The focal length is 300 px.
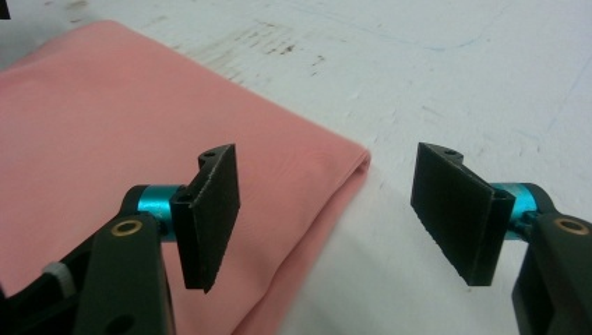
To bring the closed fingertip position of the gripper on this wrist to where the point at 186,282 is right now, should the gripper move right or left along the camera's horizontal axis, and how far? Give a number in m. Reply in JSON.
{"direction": "left", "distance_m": 0.035}

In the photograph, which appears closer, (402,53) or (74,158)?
(74,158)

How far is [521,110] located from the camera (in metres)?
0.185

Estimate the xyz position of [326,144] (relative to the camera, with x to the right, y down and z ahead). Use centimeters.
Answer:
(1.8, -1.3, 17.6)

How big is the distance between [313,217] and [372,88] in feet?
0.368

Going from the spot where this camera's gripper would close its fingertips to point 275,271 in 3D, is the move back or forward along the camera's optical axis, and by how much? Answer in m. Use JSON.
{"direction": "forward", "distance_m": 0.021}

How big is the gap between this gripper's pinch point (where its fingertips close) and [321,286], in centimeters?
4.9

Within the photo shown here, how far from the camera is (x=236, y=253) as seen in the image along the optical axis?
5.47 inches

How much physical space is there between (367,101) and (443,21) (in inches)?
4.90

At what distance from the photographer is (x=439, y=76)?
0.705 ft

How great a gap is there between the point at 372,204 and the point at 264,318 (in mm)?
74

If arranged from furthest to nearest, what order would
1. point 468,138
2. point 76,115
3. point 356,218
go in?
point 76,115
point 468,138
point 356,218

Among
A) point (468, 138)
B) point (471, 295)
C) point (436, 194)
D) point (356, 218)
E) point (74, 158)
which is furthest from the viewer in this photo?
point (74, 158)

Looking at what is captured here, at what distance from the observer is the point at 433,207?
0.309 feet

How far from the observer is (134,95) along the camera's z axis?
234 mm

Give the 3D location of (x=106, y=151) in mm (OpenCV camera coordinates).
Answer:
(-124, -10, 198)

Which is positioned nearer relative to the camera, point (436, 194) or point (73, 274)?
point (73, 274)

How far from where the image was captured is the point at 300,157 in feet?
0.563

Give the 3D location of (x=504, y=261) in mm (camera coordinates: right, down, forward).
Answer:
(90, 41, 129)

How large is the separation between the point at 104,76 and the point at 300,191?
21.1cm

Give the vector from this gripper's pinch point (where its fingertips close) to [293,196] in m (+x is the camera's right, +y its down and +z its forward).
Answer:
(-0.010, 0.008, 0.044)

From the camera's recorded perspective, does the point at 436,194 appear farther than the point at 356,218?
No

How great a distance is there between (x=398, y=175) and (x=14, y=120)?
0.277 meters

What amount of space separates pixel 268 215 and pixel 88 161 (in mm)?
131

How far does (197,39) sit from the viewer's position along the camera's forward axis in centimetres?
28.7

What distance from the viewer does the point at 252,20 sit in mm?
300

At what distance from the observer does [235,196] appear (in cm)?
10.2
